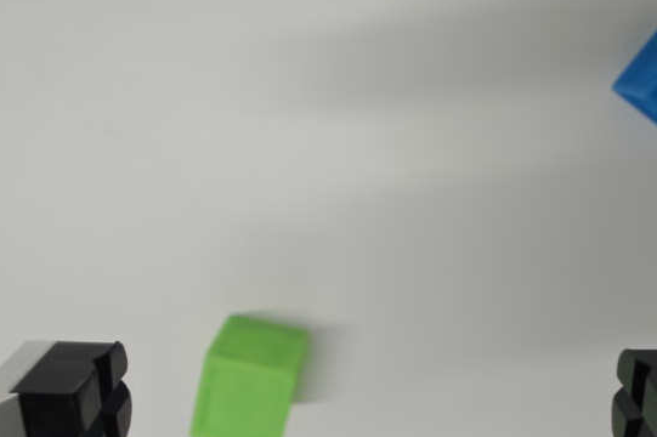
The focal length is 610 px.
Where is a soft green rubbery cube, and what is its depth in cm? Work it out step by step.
Location: (255, 356)
Edges: (203, 372), (292, 394)
Size in the image = √((292 − 203)² + (394 − 372)²) = 92 px
Physical size ≈ 4.9 cm
Distance from the camera = focal length × physical size / size in the image = 610 × 4.9 / 92 = 32.5 cm
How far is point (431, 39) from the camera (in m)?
0.34
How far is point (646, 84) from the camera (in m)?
0.30
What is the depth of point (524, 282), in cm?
37.9
